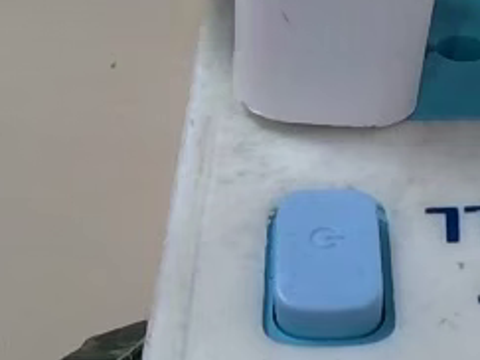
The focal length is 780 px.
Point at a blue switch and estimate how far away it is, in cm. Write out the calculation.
Position in the image: (326, 248)
Edges: (269, 266), (384, 266)
Size in pixels = 384 - 269 = 115 px
Real size ≈ 1.1 cm
Depth = focal length · real size / size in pixels = 780 · 1.1 / 115 = 7.5 cm
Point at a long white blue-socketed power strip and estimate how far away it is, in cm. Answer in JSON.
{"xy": [431, 341], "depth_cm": 7.4}
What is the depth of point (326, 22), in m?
0.085
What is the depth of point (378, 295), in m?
0.073
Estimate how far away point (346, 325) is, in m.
0.073
